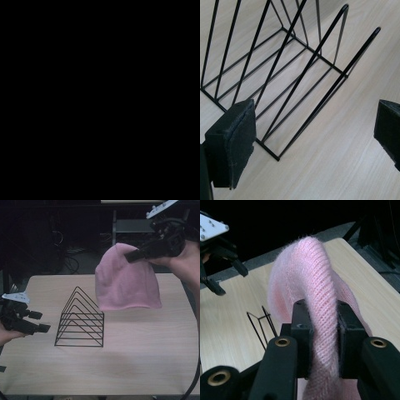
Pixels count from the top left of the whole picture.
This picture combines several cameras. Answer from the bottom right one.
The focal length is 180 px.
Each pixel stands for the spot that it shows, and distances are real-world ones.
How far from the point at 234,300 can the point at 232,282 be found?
0.250ft

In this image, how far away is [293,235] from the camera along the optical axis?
144.7 cm

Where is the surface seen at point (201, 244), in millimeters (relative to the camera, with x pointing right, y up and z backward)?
(-188, 105, -343)

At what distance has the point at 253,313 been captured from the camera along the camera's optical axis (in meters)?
0.551

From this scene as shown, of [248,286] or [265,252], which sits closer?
[248,286]

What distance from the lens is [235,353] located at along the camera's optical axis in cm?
48.6

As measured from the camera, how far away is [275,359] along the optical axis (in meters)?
0.062

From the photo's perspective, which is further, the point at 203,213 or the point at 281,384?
the point at 203,213

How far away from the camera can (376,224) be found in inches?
56.57

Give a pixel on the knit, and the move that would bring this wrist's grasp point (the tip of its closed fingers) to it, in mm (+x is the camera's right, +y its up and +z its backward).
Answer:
[324,325], offset (2, -3, 29)

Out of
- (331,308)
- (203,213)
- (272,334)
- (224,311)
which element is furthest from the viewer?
(224,311)

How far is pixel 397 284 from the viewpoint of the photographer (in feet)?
4.637

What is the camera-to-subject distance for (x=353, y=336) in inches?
3.05

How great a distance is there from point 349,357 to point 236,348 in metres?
0.469

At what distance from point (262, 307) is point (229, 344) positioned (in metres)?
0.141

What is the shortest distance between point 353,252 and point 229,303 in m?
0.473

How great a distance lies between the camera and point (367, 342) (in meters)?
0.072

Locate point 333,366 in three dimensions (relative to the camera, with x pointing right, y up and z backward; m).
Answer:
(0.015, -0.030, -0.082)
